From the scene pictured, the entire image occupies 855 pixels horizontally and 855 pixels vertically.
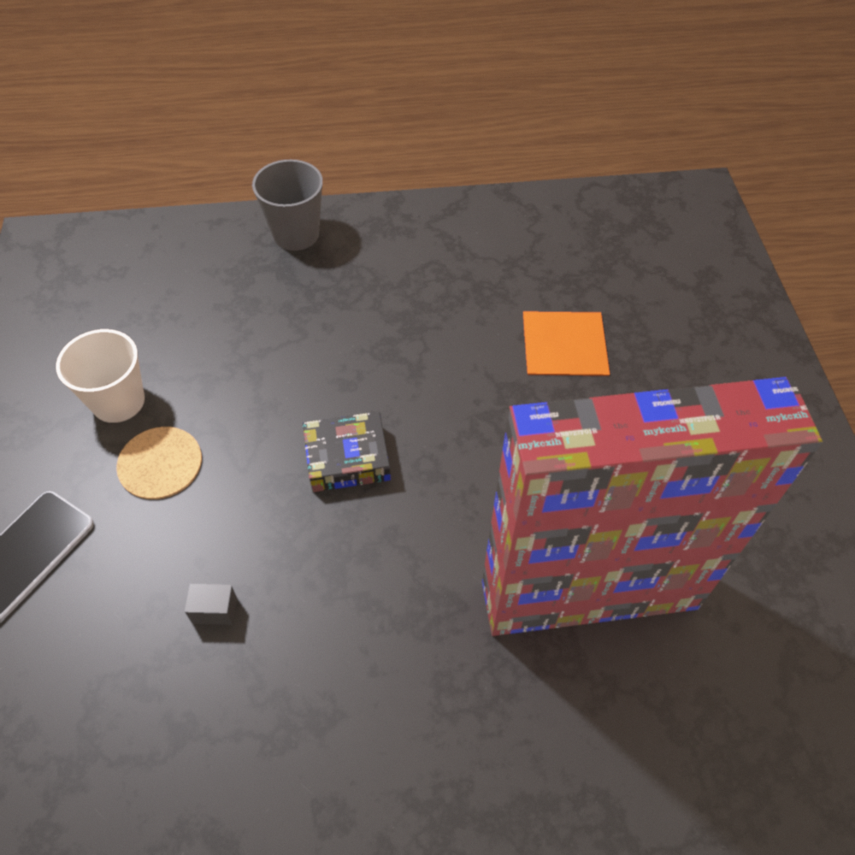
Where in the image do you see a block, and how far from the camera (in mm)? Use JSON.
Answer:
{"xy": [210, 604], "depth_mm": 781}

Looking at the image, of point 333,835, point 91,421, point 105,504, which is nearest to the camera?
point 333,835

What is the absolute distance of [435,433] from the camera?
0.926m

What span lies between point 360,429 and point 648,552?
0.344 meters

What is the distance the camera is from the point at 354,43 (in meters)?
2.453

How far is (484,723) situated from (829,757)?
0.306 m

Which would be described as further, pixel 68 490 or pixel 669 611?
pixel 68 490

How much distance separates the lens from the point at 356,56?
2.415 m

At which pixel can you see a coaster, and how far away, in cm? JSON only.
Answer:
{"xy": [159, 462], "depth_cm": 89.7}

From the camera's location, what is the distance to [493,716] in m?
0.756

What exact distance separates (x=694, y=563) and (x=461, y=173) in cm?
162.0

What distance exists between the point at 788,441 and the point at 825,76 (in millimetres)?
2267

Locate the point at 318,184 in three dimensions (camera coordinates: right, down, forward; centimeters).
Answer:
(-13.7, -30.5, 104.6)

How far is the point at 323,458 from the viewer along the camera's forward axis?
2.859ft

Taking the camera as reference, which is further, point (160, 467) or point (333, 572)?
point (160, 467)

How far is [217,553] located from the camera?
0.843 meters

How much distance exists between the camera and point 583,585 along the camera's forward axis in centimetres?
72.0

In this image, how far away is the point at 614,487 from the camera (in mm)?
577

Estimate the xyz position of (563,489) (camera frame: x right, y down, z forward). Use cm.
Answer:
(9.3, 4.2, 56.9)
